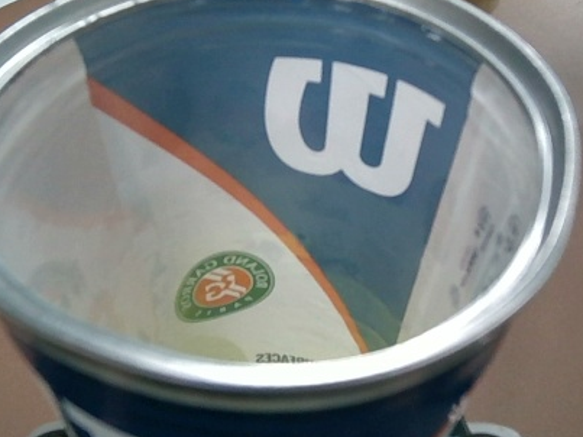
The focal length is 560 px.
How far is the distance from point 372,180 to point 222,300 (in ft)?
0.17

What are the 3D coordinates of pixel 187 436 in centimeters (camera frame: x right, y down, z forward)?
(-1.1, 2.3, 6.2)

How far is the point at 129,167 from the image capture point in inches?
4.75

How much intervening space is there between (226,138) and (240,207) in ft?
0.06

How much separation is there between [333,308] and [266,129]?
5.3 centimetres

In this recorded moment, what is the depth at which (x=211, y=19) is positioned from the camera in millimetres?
113

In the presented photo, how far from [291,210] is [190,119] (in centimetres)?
3.4

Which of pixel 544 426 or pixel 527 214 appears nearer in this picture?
pixel 527 214

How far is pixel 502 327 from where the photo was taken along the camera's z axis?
67 millimetres

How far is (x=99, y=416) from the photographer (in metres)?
0.07

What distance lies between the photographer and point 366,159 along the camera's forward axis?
12.7cm

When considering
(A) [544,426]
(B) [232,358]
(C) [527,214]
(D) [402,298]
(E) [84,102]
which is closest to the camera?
(C) [527,214]

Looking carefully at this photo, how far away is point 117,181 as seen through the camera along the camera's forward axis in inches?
4.71

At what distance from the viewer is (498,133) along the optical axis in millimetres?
98

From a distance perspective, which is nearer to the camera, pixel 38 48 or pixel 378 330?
pixel 38 48

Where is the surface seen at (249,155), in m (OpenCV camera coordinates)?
(-0.010, -0.015, 0.132)

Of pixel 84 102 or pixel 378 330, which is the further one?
pixel 378 330

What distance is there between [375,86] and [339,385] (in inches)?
3.00

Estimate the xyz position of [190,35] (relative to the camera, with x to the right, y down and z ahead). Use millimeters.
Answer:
(-21, -37, 114)

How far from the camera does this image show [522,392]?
0.851 ft

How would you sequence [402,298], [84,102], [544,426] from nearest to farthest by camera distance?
[84,102] < [402,298] < [544,426]

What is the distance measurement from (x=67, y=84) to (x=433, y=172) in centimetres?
7.3

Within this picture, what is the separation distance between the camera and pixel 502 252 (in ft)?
0.31
